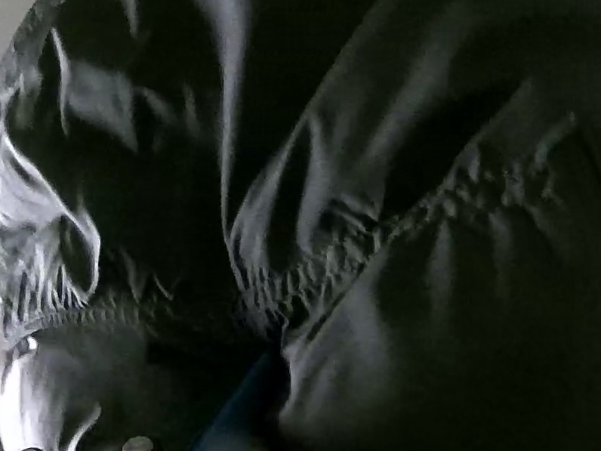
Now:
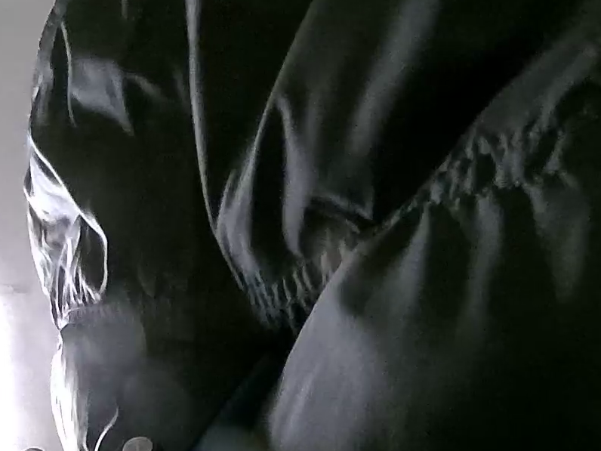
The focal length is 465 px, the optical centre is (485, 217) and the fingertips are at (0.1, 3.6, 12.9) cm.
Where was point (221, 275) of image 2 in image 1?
[207, 283]
